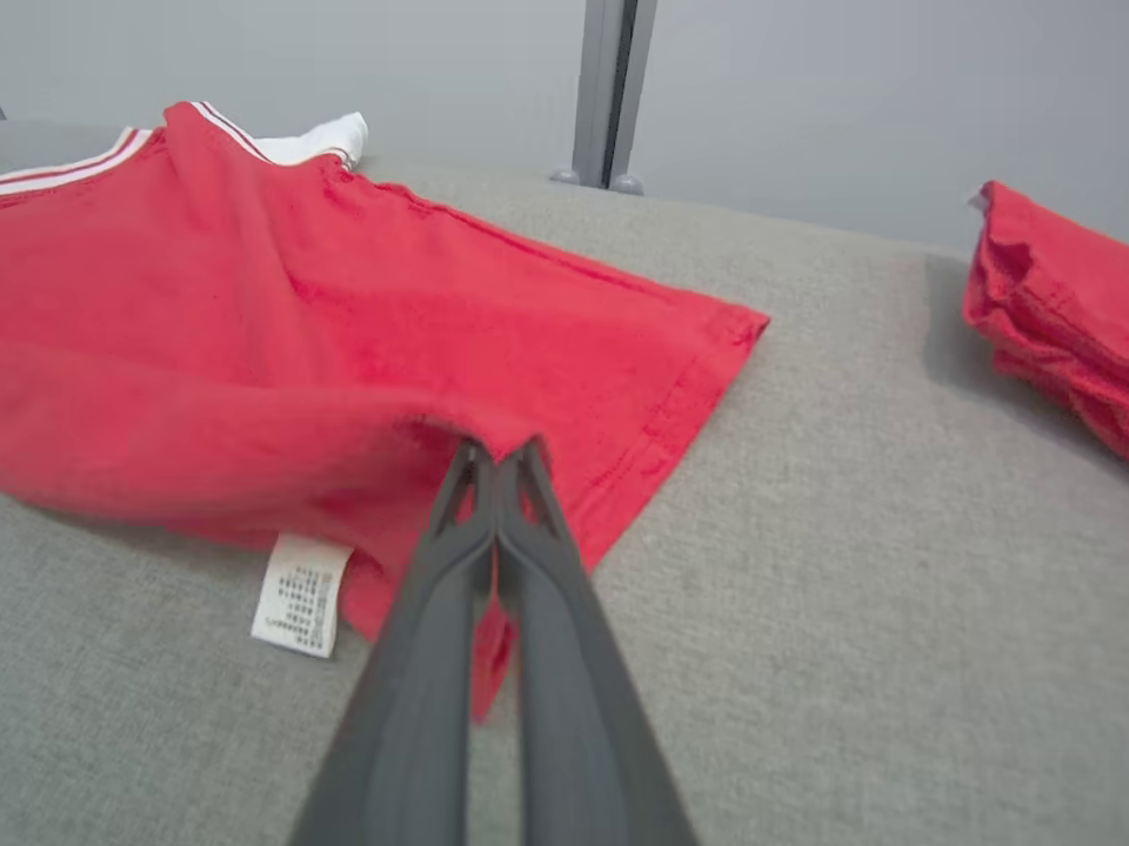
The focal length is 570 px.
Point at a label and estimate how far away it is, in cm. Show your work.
Location: (308, 562)
Opposite edges: (289, 648), (316, 540)
Apparent size = √((316 - 289)² + (648 - 540)²) = 111 px
Actual size ≈ 3.1 cm
Distance = focal length · actual size / apparent size = 570 · 3.1 / 111 = 15.9 cm
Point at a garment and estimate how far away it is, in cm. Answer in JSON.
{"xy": [204, 336], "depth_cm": 24.0}
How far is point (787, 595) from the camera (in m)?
0.17
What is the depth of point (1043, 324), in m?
0.20
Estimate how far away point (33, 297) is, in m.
0.26
